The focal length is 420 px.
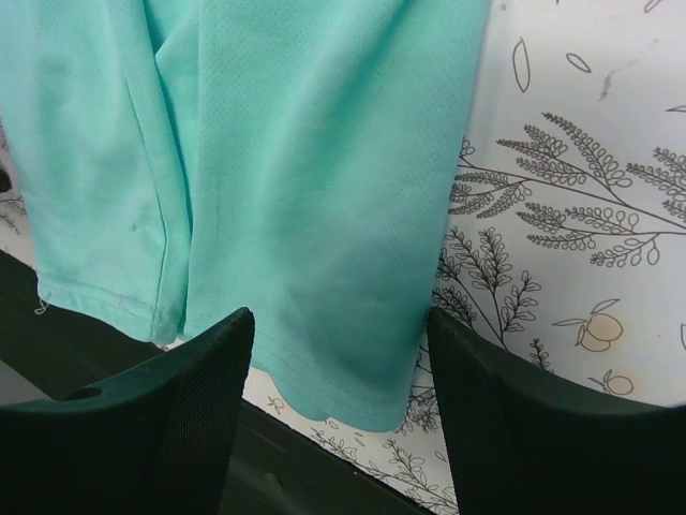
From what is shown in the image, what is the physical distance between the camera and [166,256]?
185 mm

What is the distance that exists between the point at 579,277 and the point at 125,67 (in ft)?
0.57

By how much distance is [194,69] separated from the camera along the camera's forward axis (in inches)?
6.09

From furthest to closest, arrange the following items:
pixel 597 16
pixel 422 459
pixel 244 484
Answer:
pixel 244 484 > pixel 422 459 > pixel 597 16

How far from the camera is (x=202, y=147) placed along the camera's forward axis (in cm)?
15.1

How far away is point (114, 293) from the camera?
0.20 meters

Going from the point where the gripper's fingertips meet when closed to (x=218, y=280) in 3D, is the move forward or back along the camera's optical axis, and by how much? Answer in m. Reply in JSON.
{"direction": "forward", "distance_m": 0.029}

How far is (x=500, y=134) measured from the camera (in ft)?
0.40

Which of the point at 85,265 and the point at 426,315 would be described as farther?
the point at 85,265

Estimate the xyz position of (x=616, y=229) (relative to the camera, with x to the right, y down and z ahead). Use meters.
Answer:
(0.076, -0.009, 0.116)

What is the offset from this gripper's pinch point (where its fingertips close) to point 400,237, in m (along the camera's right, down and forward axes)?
(0.020, -0.027, -0.012)

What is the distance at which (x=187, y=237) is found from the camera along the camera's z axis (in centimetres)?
18.0

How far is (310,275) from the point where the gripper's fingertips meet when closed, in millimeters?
20

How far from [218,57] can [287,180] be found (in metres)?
0.04

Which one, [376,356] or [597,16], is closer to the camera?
[597,16]

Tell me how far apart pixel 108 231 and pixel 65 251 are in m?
0.04

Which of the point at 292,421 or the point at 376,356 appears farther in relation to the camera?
the point at 292,421

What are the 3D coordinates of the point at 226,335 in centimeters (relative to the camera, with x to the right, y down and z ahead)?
(-3.2, 2.0, 11.6)

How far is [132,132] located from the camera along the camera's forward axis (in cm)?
17.0

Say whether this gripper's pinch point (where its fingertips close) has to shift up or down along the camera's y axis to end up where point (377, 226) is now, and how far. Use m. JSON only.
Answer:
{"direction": "up", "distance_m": 0.031}

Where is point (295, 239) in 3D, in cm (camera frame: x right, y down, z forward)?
(-1.8, -0.8, 15.7)

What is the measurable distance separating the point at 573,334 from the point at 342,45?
11.3cm

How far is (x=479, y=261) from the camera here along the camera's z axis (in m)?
0.14

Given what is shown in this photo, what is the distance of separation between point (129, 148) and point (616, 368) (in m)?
0.20

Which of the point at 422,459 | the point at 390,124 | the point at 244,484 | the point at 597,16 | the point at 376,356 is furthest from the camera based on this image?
the point at 244,484

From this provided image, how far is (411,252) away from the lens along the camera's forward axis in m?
0.14
